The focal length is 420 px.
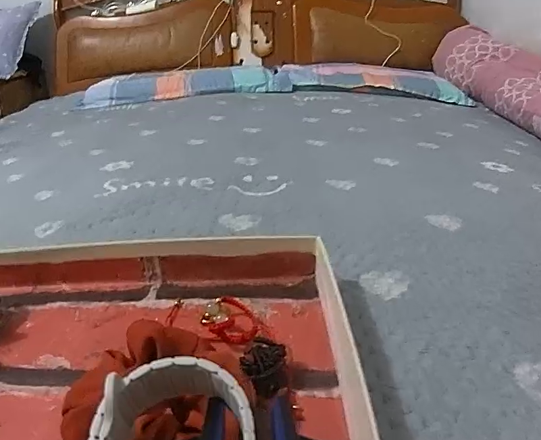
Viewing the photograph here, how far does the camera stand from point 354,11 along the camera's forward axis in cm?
154.8

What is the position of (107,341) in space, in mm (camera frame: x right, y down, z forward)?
(-101, 72, 234)

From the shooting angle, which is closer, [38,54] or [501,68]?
[501,68]

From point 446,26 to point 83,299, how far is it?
1761mm

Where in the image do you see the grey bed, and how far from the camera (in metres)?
(515, 329), 0.243 metres

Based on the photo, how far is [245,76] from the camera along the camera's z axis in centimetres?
127.7

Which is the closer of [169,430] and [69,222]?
[169,430]

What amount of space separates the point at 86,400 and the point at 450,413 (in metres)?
0.179

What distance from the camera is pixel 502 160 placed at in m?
0.643

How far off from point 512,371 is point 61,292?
0.318 meters

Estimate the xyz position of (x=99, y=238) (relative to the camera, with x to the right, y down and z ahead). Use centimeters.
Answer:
(-15.9, 1.3, 36.8)

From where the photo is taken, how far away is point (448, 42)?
1.401 m

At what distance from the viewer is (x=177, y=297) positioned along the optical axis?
278mm

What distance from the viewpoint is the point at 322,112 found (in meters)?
0.960

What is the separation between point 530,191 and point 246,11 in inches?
55.03

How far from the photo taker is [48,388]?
196mm

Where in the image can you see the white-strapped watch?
[164, 403]

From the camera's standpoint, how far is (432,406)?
0.627 ft

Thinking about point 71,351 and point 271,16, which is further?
point 271,16
